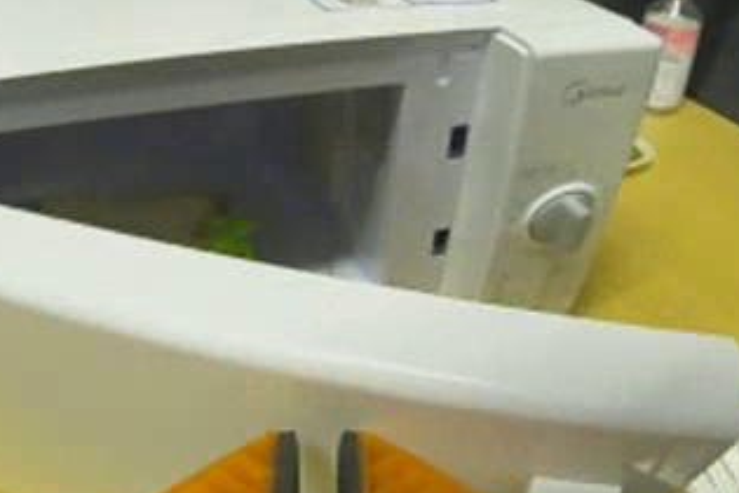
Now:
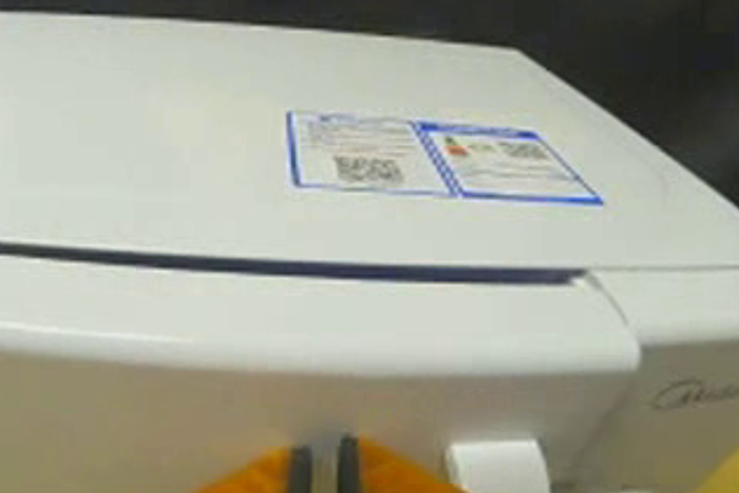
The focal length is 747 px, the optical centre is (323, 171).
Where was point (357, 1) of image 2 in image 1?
out of view
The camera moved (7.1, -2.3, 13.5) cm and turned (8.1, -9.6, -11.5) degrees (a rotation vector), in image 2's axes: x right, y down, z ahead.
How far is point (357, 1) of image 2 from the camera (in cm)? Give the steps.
Same point in image 1: out of view, so can't triangulate
Depth by eye ≈ 51.2 cm
